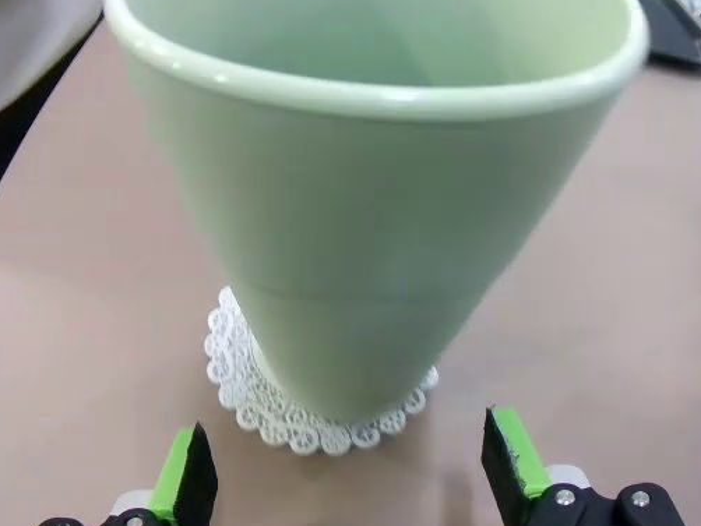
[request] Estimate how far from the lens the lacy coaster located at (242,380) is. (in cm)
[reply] 19.6 cm
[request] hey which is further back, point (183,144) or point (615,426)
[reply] point (615,426)
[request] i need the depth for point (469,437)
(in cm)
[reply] 18.8 cm
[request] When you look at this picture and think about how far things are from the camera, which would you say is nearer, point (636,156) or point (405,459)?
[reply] point (405,459)
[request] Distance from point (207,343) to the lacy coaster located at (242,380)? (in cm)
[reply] 2.3 cm
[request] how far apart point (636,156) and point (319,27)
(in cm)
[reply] 24.8 cm
